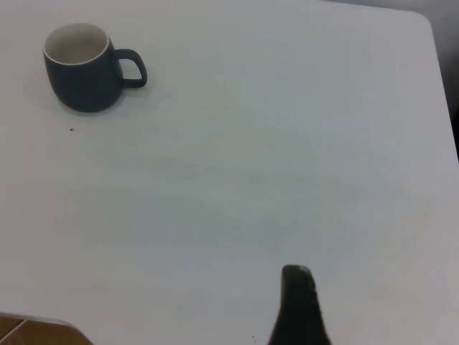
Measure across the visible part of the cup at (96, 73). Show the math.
Physical size ≈ 11.1 cm
Opposite edges: (68, 25), (113, 102)
Size in the image = √((113 - 68)² + (102 - 25)²) = 89 px
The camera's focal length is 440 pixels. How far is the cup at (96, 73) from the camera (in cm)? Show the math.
Depth = focal length × physical size / size in the image = 440 × 11.1 / 89 = 54.9 cm
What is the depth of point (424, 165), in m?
0.579
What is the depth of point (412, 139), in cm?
60.1
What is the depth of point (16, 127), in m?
0.590
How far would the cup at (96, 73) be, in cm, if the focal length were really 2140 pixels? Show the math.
Depth = focal length × physical size / size in the image = 2140 × 11.1 / 89 = 266.9 cm
